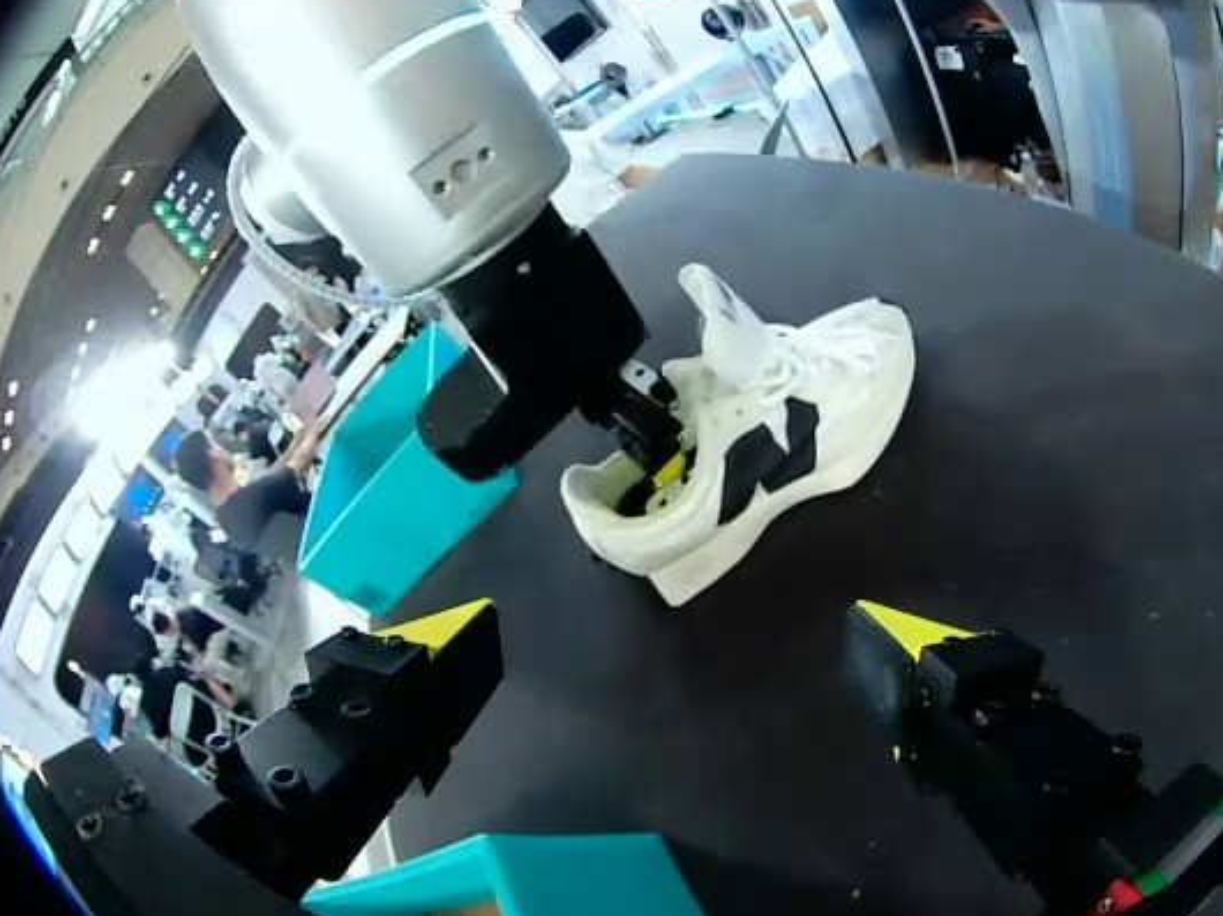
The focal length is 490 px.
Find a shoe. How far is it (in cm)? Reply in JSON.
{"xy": [790, 411], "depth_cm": 31.0}
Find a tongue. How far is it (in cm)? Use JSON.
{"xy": [734, 338], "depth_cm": 27.9}
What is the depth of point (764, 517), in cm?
33.4
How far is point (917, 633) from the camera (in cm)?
8.0
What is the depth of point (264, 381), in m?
4.565
